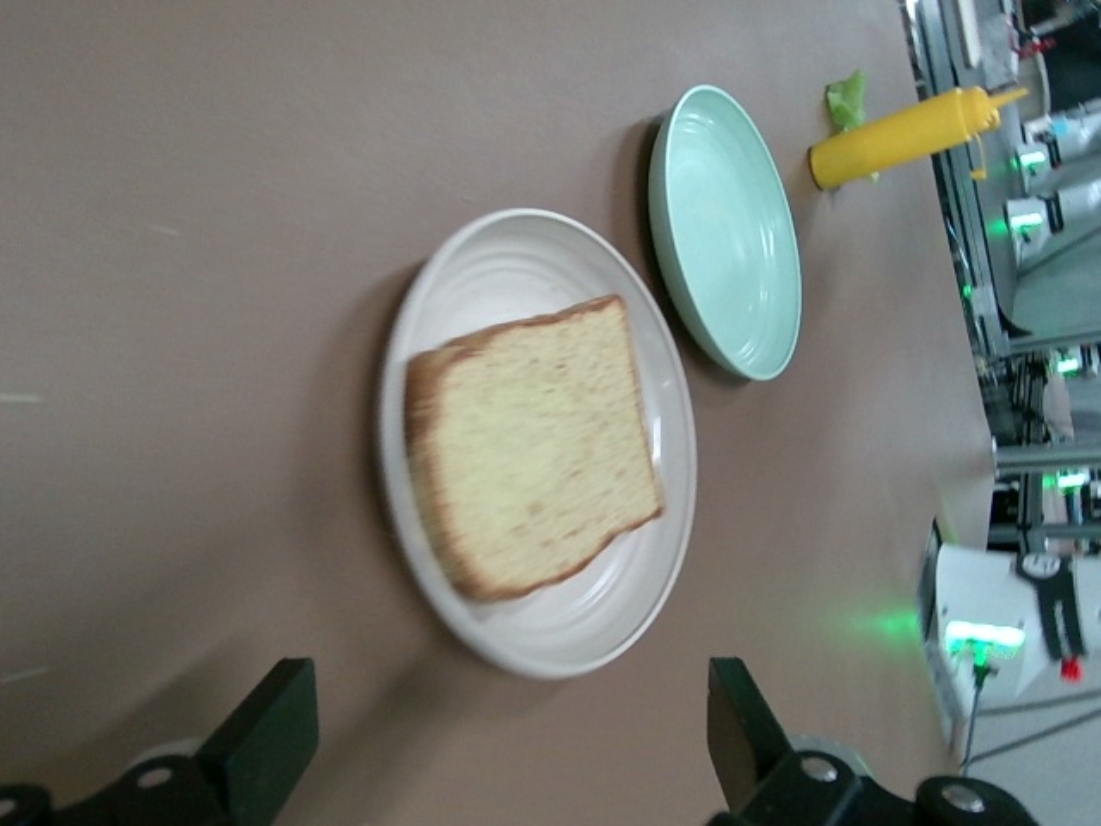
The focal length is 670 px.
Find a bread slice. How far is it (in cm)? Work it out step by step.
Position in the image: (525, 431)
Edge pixels: (502, 326), (565, 578)
Size in pixels = √((565 − 502)² + (578 − 326)²) = 260 px
Physical size ≈ 11.1 cm
Depth = focal length × physical size / size in pixels = 670 × 11.1 / 260 = 28.6 cm
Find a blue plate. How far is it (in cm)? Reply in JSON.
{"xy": [719, 215], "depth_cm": 48.1}
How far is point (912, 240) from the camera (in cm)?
102.6
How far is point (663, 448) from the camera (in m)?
0.364
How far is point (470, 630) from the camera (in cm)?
25.0
